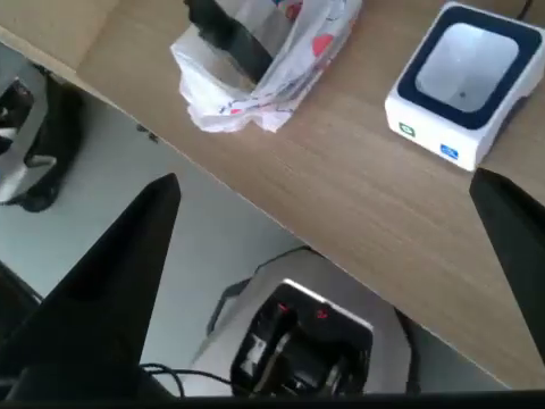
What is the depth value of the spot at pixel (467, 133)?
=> about 30.0 centimetres
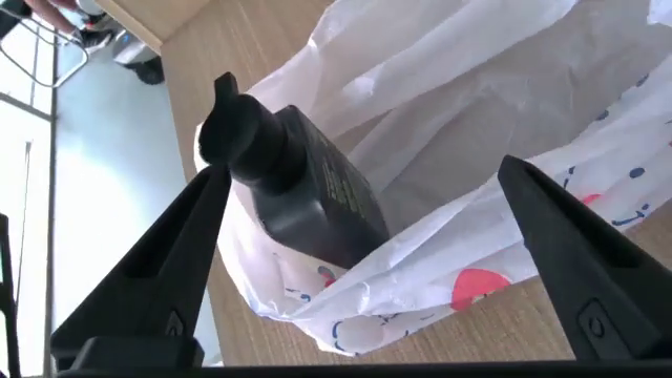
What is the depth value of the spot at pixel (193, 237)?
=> about 9.2 centimetres
